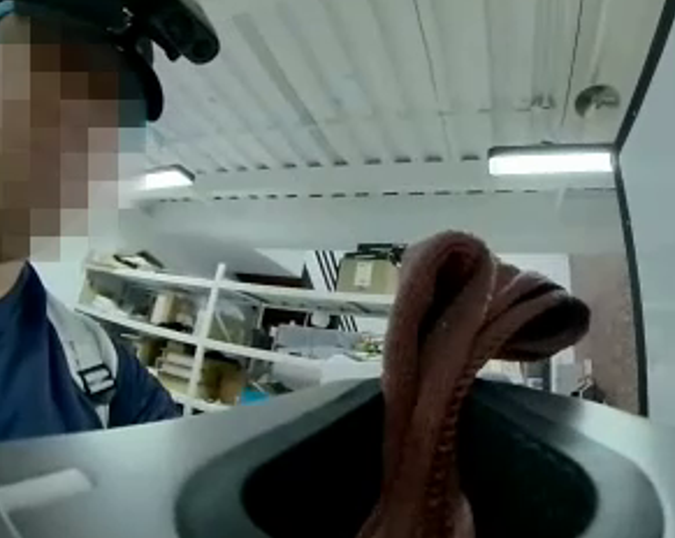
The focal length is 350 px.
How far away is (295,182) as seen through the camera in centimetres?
316.3

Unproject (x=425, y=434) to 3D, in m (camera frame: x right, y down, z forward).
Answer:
(0.023, 0.047, 0.093)

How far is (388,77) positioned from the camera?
1.938 meters

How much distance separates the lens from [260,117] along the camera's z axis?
258.8 cm

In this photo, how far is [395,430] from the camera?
94 millimetres

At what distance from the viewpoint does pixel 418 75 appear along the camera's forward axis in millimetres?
1854

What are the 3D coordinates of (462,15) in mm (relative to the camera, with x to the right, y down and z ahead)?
(567, -1263, 1386)

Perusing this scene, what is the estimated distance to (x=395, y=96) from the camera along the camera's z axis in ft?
6.799

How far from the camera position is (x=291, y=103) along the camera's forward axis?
2367 millimetres

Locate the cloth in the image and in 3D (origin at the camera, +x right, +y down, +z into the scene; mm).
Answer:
(425, 441), at (23, 49, 93)

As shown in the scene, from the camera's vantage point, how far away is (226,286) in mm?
2413
